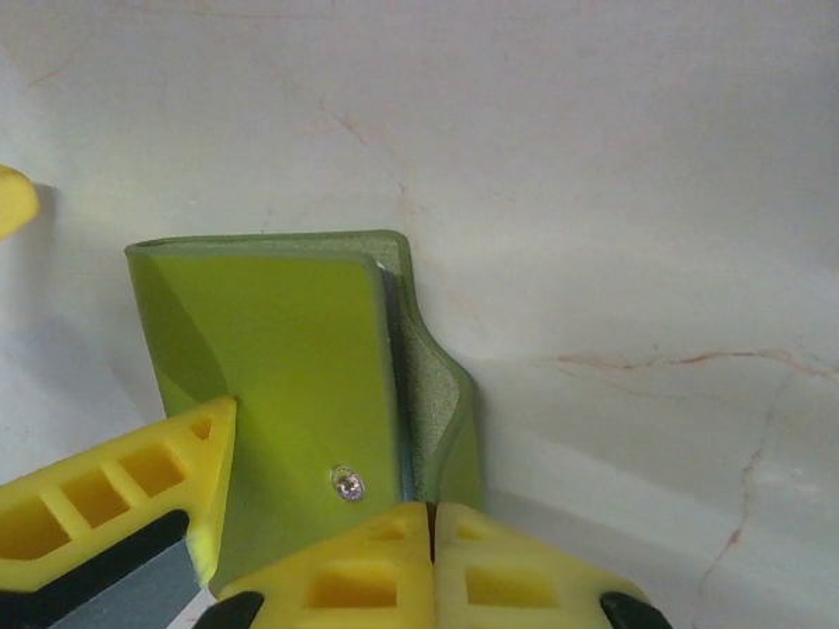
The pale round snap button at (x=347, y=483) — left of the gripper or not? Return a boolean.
true
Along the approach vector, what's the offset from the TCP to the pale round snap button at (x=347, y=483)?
0.9 inches
